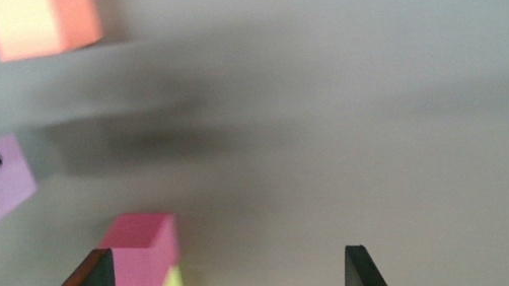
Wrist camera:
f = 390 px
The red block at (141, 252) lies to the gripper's left.
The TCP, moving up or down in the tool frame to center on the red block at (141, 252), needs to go 101 mm down.
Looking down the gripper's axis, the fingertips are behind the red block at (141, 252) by 202 mm.
